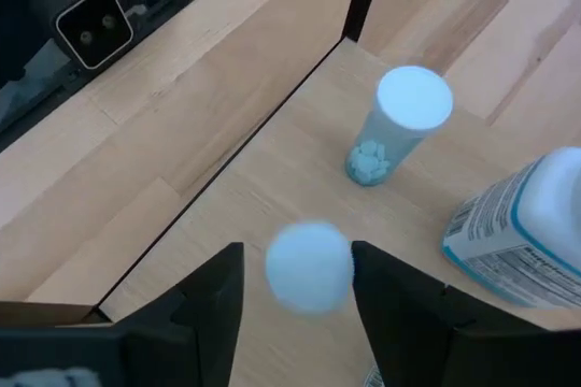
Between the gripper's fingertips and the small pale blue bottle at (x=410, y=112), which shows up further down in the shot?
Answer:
In the shot, the gripper's fingertips appear further down.
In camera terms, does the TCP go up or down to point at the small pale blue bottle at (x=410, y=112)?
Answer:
Move up in the image.
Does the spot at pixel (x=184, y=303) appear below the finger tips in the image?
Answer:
Yes.
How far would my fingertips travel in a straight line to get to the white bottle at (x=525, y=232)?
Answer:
About 7.5 cm.
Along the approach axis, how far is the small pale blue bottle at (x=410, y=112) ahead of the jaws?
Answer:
About 2.5 cm.
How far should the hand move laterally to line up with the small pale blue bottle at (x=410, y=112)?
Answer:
Approximately 3.9 cm right.
